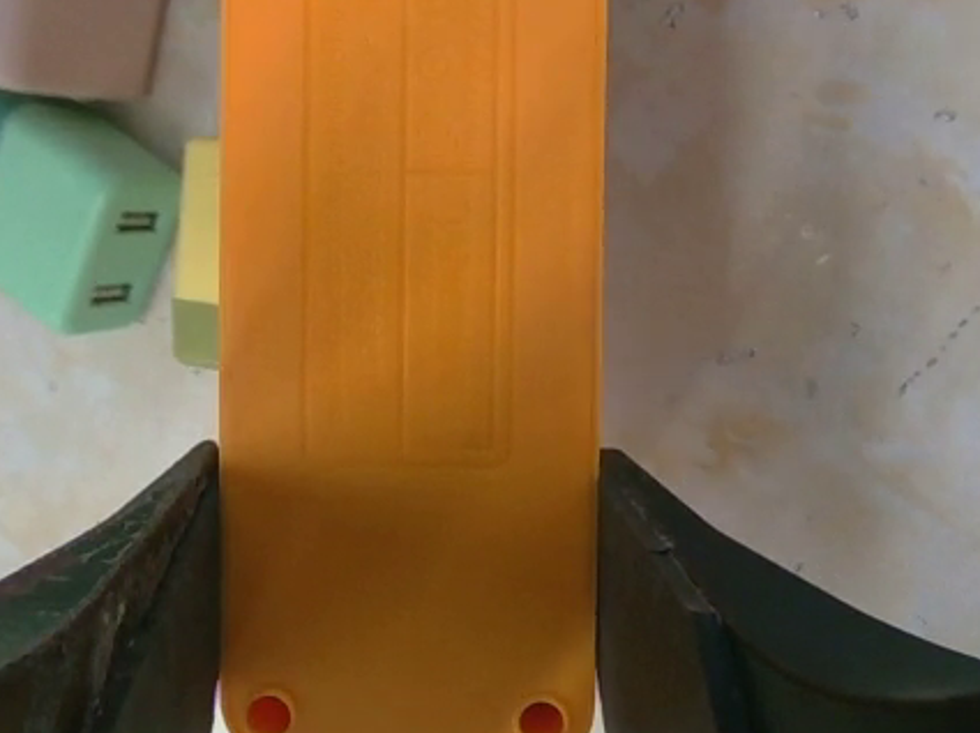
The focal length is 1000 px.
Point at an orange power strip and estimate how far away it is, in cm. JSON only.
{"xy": [416, 208], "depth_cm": 12.6}
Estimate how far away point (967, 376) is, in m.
0.153
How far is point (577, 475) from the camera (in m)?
0.127
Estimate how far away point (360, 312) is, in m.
0.126
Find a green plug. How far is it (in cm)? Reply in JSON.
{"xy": [51, 213], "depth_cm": 20.7}
